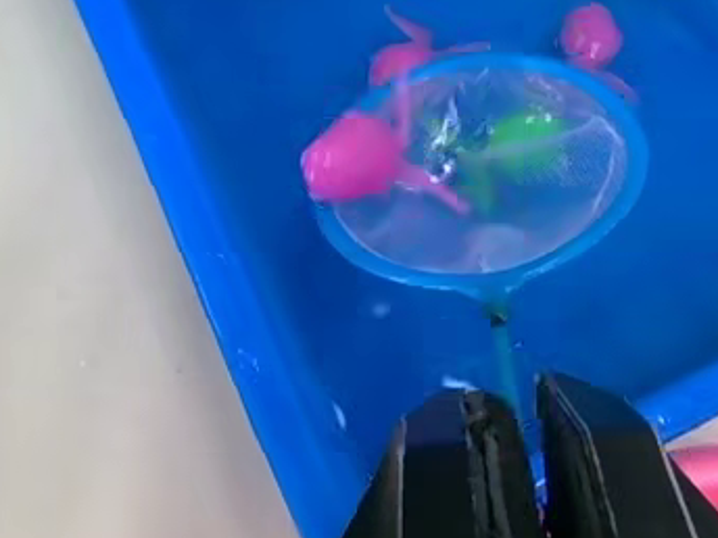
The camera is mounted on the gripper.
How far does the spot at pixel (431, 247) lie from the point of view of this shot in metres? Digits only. 0.184
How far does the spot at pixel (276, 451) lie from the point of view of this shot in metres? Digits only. 0.161
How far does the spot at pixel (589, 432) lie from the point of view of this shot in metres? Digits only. 0.072
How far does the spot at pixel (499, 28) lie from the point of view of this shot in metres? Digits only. 0.266
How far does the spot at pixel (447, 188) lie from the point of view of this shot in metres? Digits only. 0.195
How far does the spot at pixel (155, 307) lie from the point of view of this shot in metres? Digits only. 0.242
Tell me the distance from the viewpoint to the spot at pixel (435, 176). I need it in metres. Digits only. 0.196
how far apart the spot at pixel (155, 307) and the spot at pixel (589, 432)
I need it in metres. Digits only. 0.188
